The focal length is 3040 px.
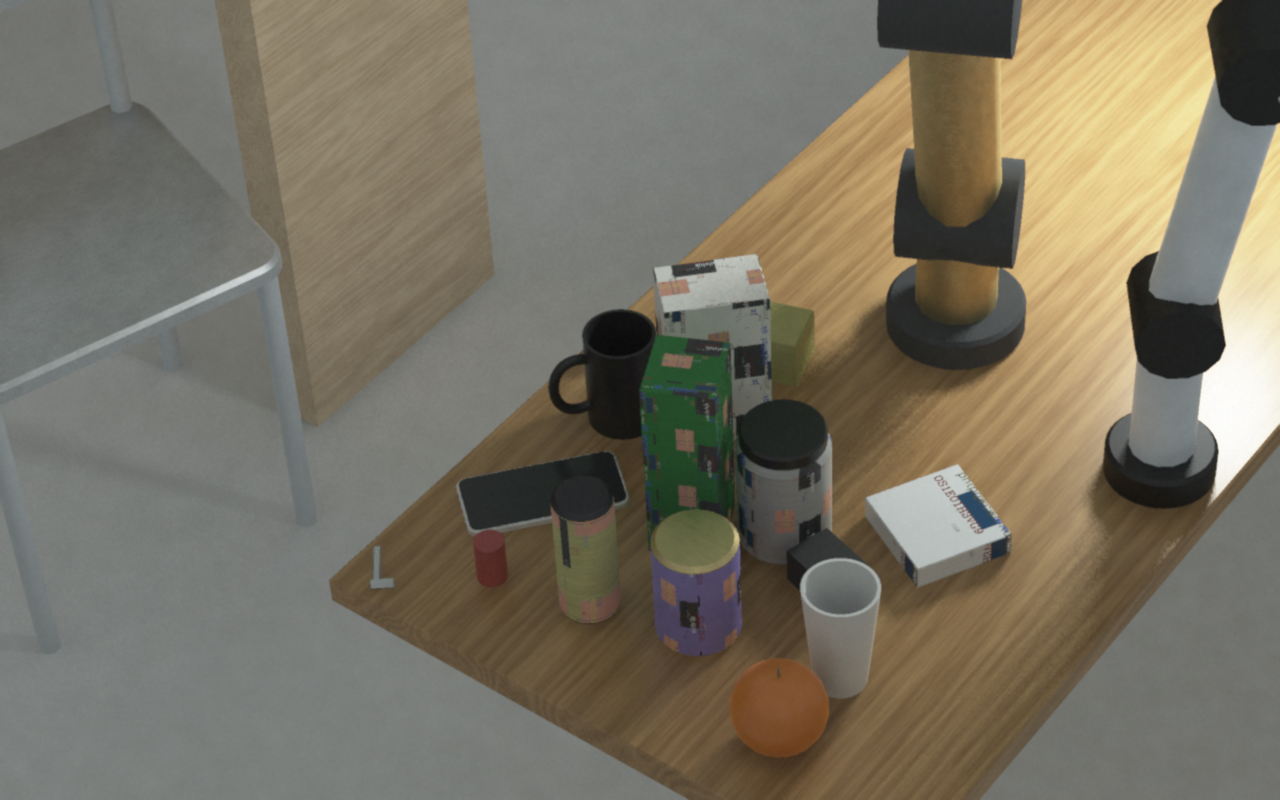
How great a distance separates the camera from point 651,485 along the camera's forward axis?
2.61 meters

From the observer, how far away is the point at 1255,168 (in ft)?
8.03

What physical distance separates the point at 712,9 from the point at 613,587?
94.24 inches

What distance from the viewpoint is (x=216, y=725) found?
3800mm

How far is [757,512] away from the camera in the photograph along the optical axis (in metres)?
2.61

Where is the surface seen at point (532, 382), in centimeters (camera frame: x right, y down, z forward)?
(-14.9, -2.4, 423.3)

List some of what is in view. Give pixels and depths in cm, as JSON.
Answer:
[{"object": "mug", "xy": [610, 372], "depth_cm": 272.0}, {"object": "hex key", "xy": [377, 571], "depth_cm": 265.7}]

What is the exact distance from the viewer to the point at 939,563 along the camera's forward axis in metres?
2.62

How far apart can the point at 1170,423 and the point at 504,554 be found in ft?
1.93

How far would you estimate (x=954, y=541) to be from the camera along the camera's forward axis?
263.2 centimetres

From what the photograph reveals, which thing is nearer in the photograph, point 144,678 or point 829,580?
point 829,580

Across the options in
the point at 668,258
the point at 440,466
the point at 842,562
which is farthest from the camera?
the point at 668,258

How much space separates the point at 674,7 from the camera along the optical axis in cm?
485.9

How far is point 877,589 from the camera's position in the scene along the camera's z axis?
247.7cm

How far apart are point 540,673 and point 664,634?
110mm

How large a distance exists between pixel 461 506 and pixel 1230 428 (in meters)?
0.70

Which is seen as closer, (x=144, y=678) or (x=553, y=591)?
(x=553, y=591)

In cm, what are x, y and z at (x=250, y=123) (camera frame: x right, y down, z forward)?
(-49.2, -34.9, 384.6)
